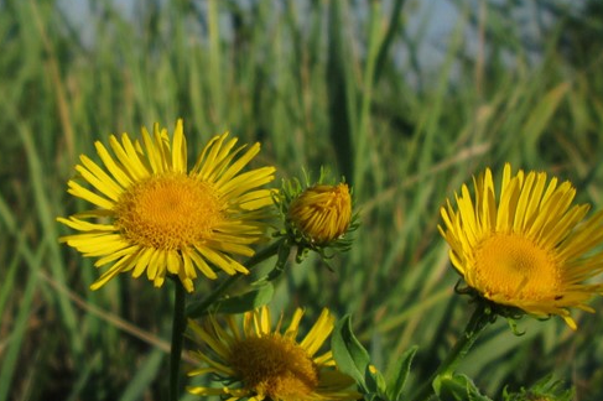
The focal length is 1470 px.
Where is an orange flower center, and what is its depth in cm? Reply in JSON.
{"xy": [169, 212], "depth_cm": 22.2}
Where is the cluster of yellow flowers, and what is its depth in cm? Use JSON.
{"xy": [232, 219], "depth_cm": 22.7}
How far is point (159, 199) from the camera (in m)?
0.225
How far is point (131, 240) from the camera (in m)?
0.222
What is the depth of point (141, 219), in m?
0.222
